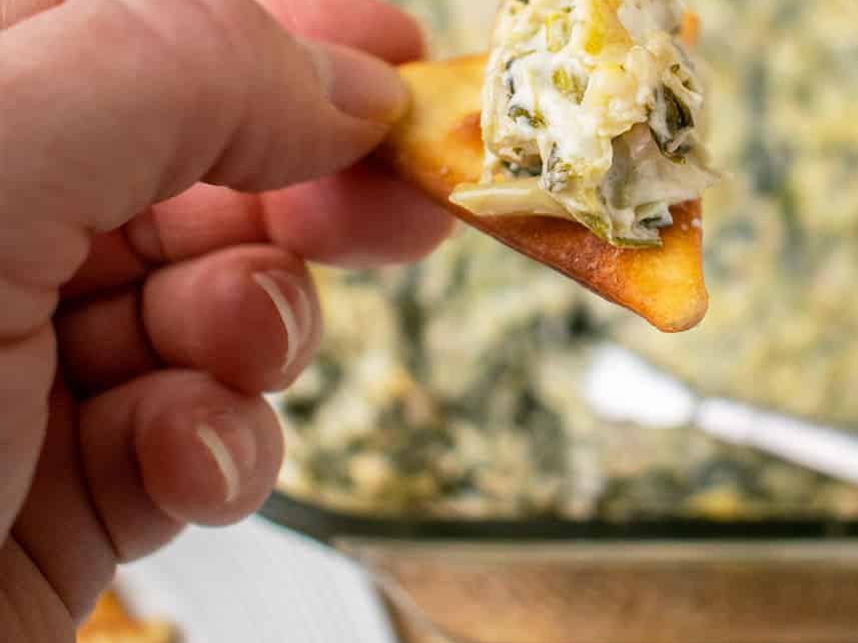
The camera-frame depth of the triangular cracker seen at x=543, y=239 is 377 mm.
